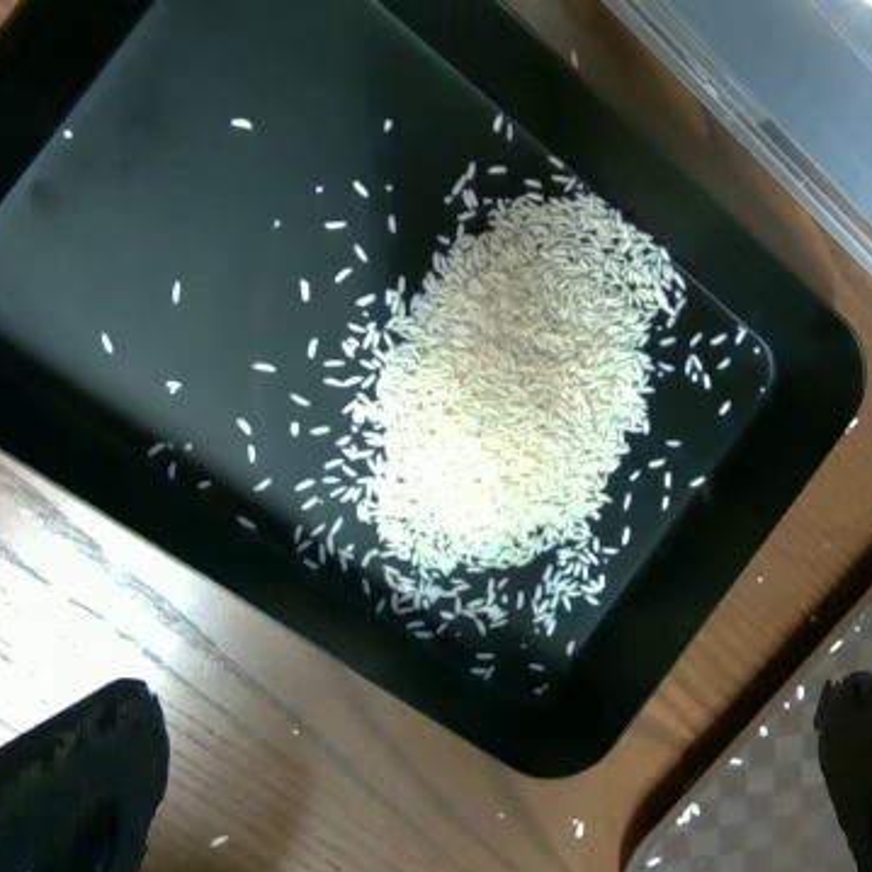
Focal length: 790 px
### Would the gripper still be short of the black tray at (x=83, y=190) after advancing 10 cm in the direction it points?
yes

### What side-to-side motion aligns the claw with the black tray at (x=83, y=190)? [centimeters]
left 12.7

